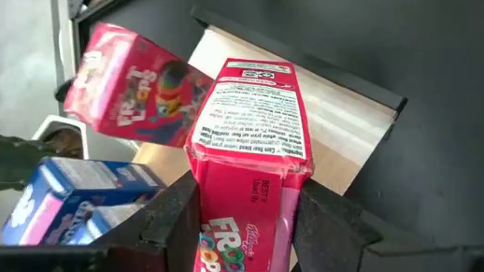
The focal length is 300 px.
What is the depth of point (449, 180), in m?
0.320
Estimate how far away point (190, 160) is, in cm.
9.2
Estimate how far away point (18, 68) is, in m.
2.169
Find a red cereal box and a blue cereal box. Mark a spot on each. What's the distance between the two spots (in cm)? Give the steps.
Red cereal box: at (136, 93), depth ≈ 21.6 cm
Blue cereal box: at (75, 184), depth ≈ 21.2 cm
Offset in the image plane ≈ 7.7 cm
Depth offset = 21.6 - 21.2 = 0.4 cm
Total distance = √(offset in the image plane² + depth offset²) = √(7.7² + 0.4²) = 7.7 cm
